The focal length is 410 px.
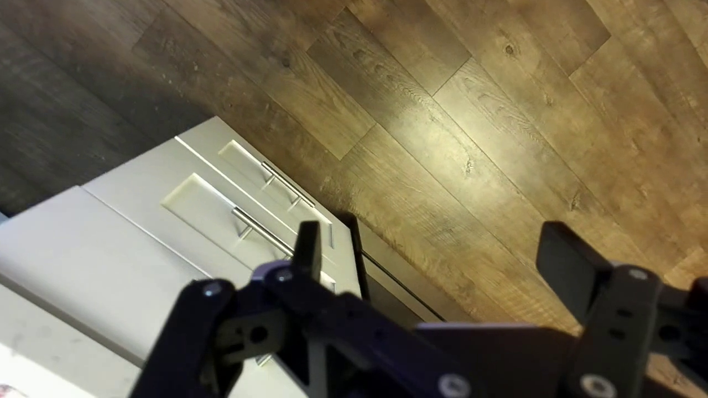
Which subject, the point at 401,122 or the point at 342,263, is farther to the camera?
the point at 401,122

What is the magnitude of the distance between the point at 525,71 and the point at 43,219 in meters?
1.137

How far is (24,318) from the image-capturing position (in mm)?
297

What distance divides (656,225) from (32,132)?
73.51 inches

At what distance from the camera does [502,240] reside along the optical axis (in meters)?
1.295

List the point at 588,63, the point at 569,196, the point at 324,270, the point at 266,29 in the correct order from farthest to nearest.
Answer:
the point at 569,196, the point at 588,63, the point at 266,29, the point at 324,270

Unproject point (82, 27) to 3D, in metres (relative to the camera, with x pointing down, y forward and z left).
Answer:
(-0.431, 1.011, 0.679)

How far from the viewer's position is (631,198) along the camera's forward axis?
1277mm

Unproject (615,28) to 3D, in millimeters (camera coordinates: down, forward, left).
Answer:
(-471, 1111, -711)

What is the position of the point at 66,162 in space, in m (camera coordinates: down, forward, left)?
(-0.103, 1.112, 0.792)

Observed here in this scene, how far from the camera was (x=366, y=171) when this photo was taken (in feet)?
3.905

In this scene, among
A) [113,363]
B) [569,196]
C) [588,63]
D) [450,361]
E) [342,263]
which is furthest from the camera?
[569,196]

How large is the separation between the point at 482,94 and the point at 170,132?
2.853 feet

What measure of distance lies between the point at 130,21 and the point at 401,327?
1.190 meters

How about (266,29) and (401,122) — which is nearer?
(266,29)

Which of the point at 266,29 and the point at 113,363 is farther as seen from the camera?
the point at 266,29

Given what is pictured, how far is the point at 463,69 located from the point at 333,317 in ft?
3.733

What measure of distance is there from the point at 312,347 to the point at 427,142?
1.121 m

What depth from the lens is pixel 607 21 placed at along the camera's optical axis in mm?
1104

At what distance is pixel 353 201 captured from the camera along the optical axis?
3.994 feet

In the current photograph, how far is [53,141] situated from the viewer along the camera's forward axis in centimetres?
109.2

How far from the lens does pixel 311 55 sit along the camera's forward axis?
1.079 metres

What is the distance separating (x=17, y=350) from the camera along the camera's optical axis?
0.278m
